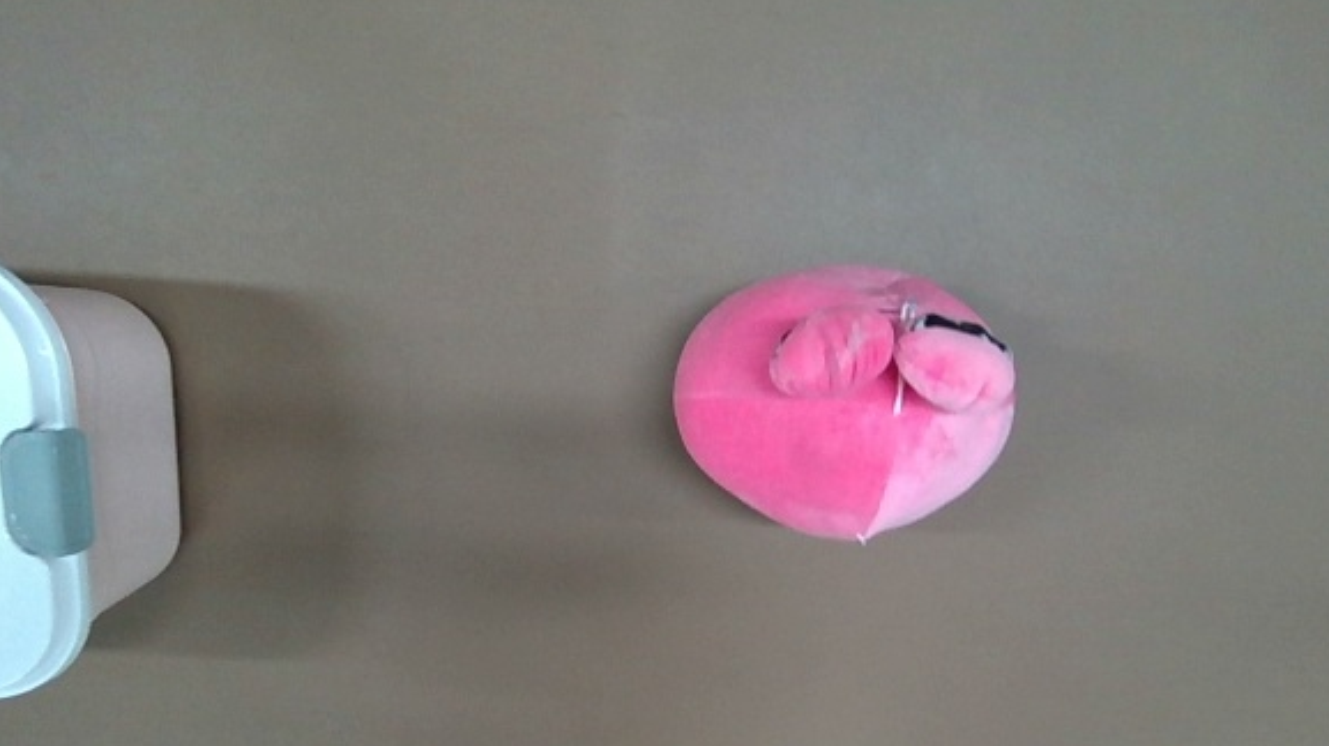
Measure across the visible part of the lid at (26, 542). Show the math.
True size ≈ 21.4 cm
Endpoints: (26, 286), (26, 689)
Apparent size = 689 − 286 = 403 px
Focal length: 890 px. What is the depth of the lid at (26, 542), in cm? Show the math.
Depth = focal length × true size / apparent size = 890 × 21.4 / 403 = 47.3 cm
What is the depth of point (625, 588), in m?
0.609
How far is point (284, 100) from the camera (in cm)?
54.4
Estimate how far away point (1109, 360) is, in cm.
56.4
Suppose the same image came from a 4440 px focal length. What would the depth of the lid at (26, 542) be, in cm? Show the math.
Depth = focal length × true size / apparent size = 4440 × 21.4 / 403 = 235.8 cm
